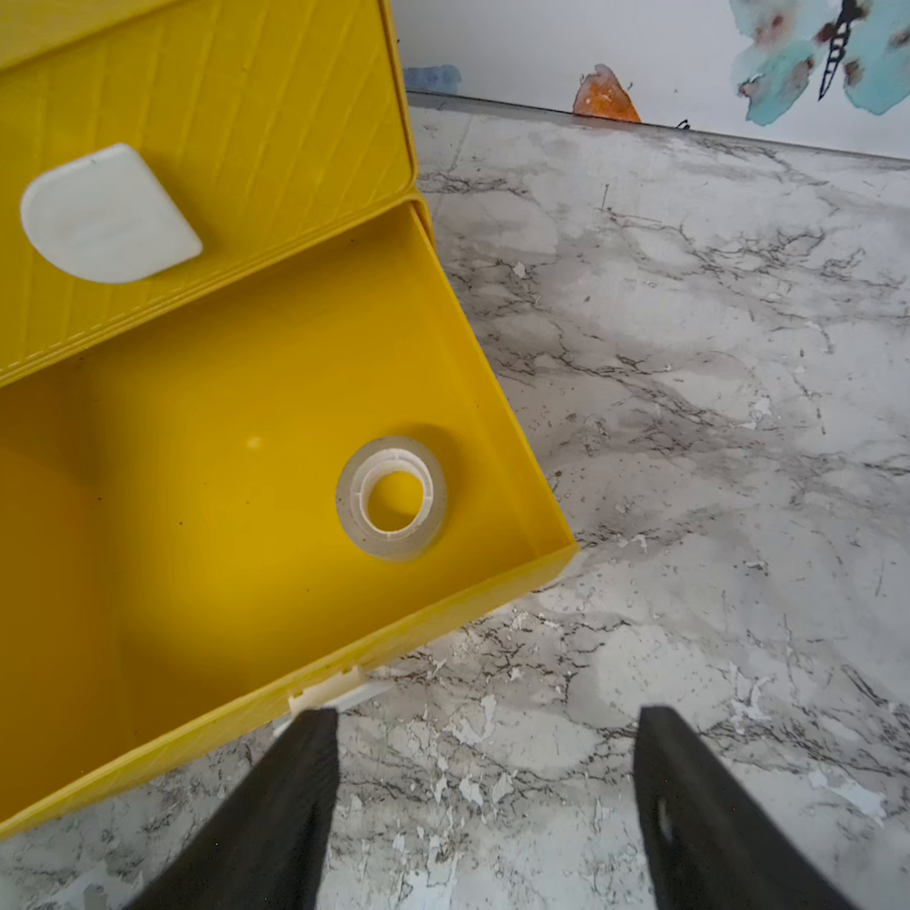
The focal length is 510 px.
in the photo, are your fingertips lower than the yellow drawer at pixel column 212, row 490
Yes.
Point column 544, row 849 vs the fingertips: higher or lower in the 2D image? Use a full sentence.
In the 2D image, point column 544, row 849 appears lower than the fingertips.
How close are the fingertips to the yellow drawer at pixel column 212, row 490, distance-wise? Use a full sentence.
Distance from the claw tips to the yellow drawer at pixel column 212, row 490 is estimated at 7.1 in.
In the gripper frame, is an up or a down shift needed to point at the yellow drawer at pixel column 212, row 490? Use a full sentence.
In the tool frame, the vertical direction toward the yellow drawer at pixel column 212, row 490 is down.
